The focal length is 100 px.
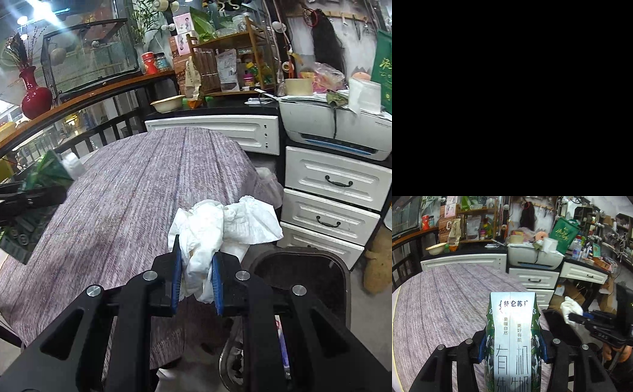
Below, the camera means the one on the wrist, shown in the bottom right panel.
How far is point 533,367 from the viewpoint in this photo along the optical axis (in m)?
0.063

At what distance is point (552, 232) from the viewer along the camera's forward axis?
70.0 centimetres

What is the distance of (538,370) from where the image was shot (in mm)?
64

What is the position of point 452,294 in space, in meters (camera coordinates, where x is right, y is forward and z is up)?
(-0.205, 0.299, -0.001)

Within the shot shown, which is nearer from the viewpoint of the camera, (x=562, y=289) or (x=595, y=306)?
(x=562, y=289)

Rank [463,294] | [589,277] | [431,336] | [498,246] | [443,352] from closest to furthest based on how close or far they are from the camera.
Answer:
[443,352], [431,336], [463,294], [498,246], [589,277]

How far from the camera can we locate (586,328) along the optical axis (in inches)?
5.91

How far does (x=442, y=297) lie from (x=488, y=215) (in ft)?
2.660

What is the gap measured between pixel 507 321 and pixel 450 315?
226 millimetres

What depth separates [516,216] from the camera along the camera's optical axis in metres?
0.782

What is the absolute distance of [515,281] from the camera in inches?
15.36

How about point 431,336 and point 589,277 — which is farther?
point 589,277

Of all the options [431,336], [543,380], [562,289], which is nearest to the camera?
[543,380]

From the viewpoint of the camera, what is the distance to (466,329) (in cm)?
20.8

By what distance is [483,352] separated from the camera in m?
0.070

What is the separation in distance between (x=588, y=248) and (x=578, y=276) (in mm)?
497

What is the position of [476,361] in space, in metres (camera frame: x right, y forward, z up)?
(-0.028, 0.060, -0.051)

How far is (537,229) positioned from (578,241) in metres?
0.440

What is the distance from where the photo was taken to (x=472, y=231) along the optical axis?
2.288 ft

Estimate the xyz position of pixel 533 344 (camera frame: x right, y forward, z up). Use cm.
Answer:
(1.7, 7.2, -4.0)

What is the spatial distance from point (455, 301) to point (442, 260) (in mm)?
574

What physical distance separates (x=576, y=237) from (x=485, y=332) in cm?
133.6

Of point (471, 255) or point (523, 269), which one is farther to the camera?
point (523, 269)
